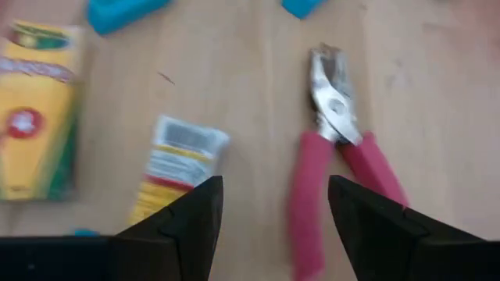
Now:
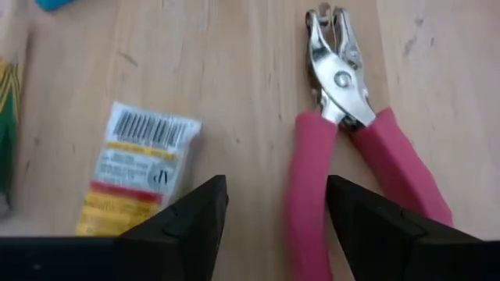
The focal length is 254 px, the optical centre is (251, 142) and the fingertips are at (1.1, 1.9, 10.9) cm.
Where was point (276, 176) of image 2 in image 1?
[282, 180]
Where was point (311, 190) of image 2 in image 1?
[308, 192]
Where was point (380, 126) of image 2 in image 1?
[362, 143]
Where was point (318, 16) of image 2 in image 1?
[320, 53]
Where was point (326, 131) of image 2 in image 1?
[323, 146]
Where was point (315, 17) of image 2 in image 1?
[317, 55]
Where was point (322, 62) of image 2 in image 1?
[320, 91]
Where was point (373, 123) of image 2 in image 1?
[357, 141]
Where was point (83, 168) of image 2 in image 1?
[136, 164]
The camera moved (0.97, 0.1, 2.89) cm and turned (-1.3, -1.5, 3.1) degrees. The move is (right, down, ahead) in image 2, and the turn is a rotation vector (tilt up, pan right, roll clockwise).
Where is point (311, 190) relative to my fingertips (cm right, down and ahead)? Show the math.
Same point in image 1: (308, 192)
Lens distortion: small
Without the rotation = (308, 192) rotated by (1.3, 1.5, -3.1) degrees = (317, 183)
Parallax in y = 183 − 190 = -7 px, too small to triangulate
Depth ≈ 9.2 cm
Right of the camera = (x − centre x) × depth ÷ focal length = (311 − 251) × 9.2 ÷ 254 = 2.2 cm
Down from the camera = (y − centre y) × depth ÷ focal length = (190 − 142) × 9.2 ÷ 254 = 1.7 cm
Offset = (right, down, depth) − fingertips = (2.2, 1.7, 9.2) − (1.1, 1.9, 10.9) = (1.1, -0.2, -1.7) cm
Between the fingers? yes
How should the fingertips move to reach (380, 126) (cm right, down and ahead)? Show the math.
Same point in image 1: (362, 143)
Lens distortion: small
Without the rotation = (362, 143) rotated by (1.3, 1.5, -3.1) degrees = (370, 131)
Parallax in x = 370 − 380 = -10 px
Pixels from centre = 370 − 251 = 119 px
Depth = (focal length × move right − pixels from centre × move ahead) ÷ parallax = (254 × 0.97 − 119 × 2.89) ÷ (-10) = (246.38 − 343.91) ÷ (-10) = -97.53 ÷ (-10) = 9.8 cm
Right of the camera = (x − centre x) × depth ÷ focal length = (380 − 251) × 9.8 ÷ 254 = 5.0 cm
Down from the camera = (y − centre y) × depth ÷ focal length = (126 − 142) × 9.8 ÷ 254 = -0.6 cm
Offset = (right, down, depth) − fingertips = (5.0, -0.6, 9.8) − (1.1, 1.9, 10.9) = (3.9, -2.5, -1.1) cm
Between the fingers? no
